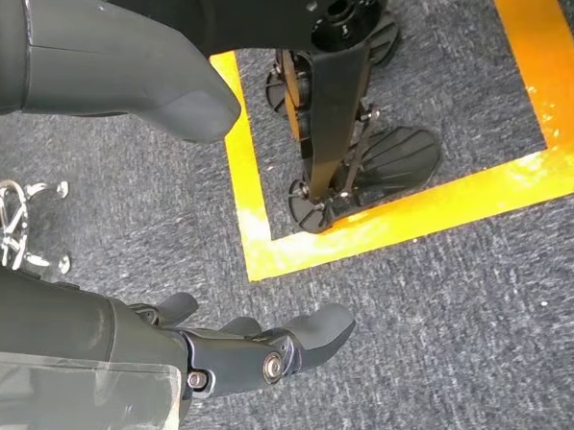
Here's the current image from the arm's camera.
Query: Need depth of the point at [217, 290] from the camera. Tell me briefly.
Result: Depth: 0.771 m.
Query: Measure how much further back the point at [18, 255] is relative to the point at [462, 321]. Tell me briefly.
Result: 0.491 m farther.
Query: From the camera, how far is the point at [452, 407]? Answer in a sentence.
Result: It's roughly 0.552 m from the lens.
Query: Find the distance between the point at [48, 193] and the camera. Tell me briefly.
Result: 1.130 m or so.
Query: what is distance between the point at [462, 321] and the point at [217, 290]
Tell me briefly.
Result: Estimated: 0.414 m.
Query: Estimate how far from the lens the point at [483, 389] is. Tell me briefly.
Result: 0.539 m.
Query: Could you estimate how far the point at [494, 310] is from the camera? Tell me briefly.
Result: Around 0.547 m.
